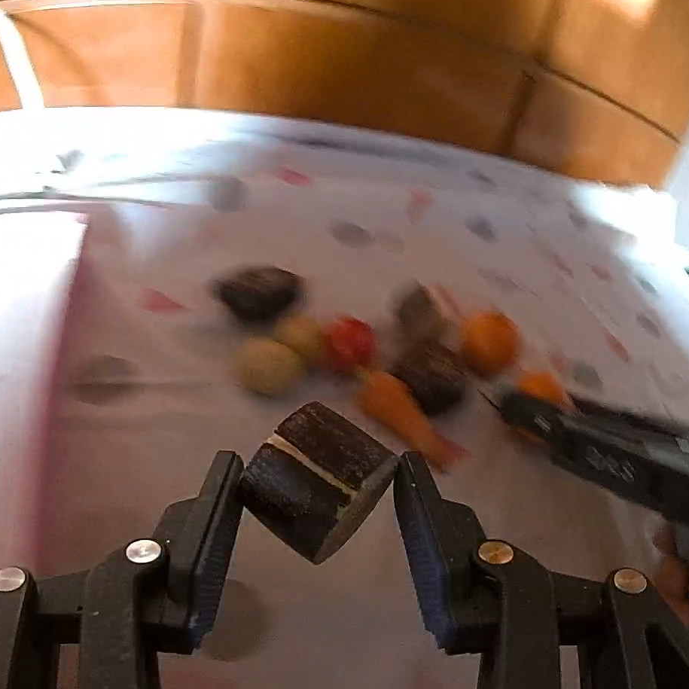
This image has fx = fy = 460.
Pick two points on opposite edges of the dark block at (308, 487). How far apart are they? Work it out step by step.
Physical size: about 3.3 cm
Edge pixels: (272, 533), (357, 427)
Size in the image = sqrt((357 - 272)^2 + (533 - 427)^2) = 136 px
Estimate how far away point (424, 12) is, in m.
0.392
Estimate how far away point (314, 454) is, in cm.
10.5
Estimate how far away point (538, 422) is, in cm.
20.5
